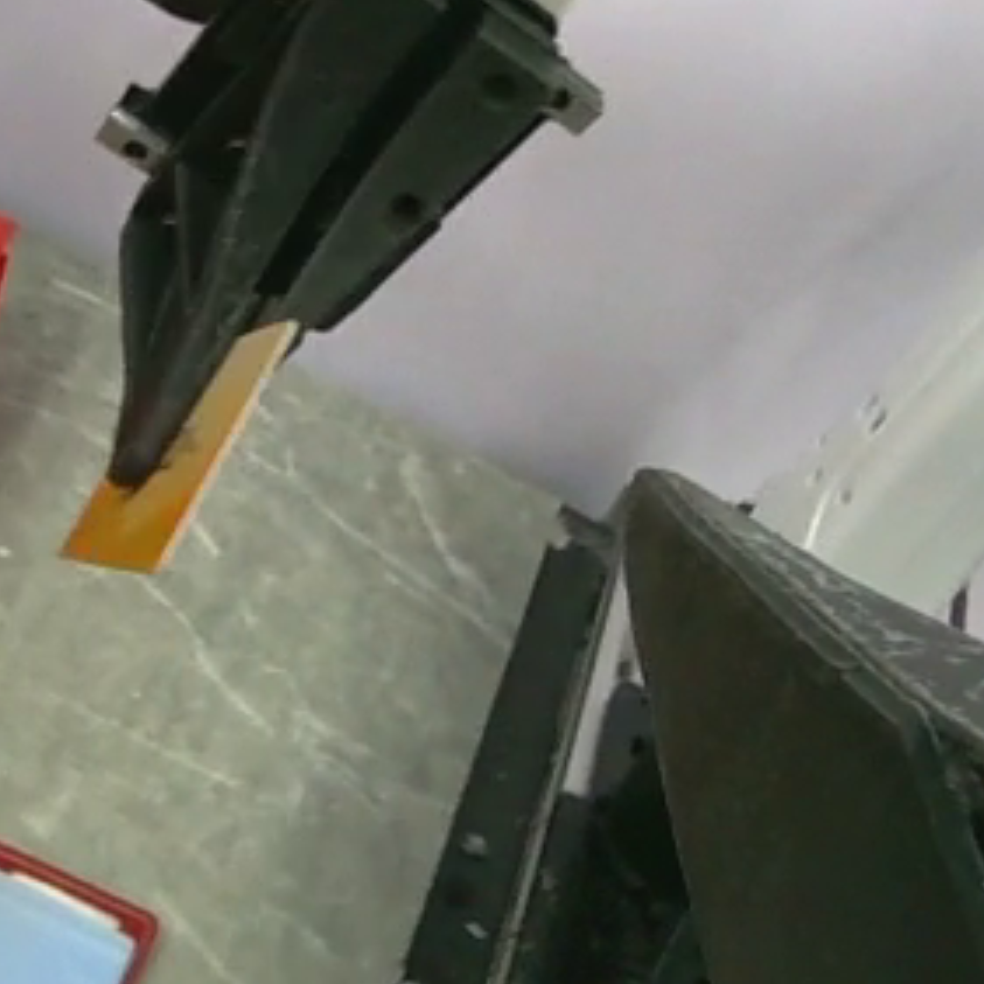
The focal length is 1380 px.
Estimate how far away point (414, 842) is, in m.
0.515
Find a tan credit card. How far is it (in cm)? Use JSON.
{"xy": [134, 523], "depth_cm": 29.0}
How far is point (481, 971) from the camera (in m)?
0.483
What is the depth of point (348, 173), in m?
0.292
